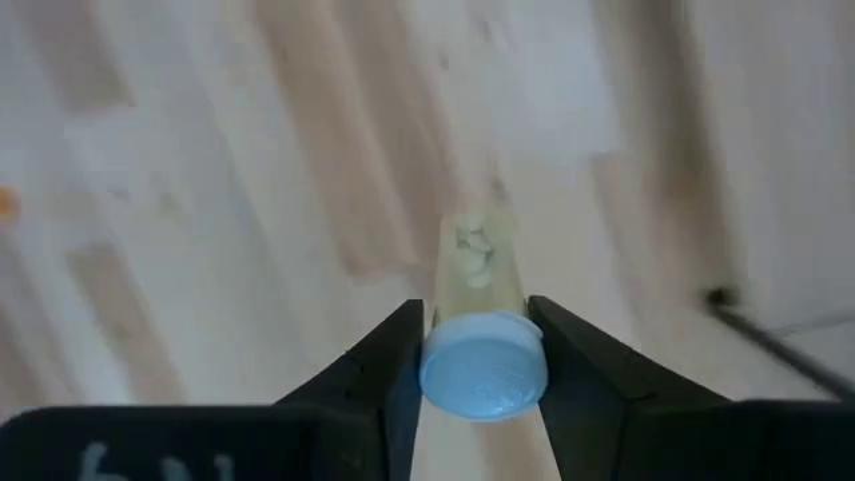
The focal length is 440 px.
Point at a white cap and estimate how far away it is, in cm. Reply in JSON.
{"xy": [482, 373], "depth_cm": 8.4}
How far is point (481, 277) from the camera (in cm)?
9.9
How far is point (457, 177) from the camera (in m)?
0.249
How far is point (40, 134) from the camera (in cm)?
26.5
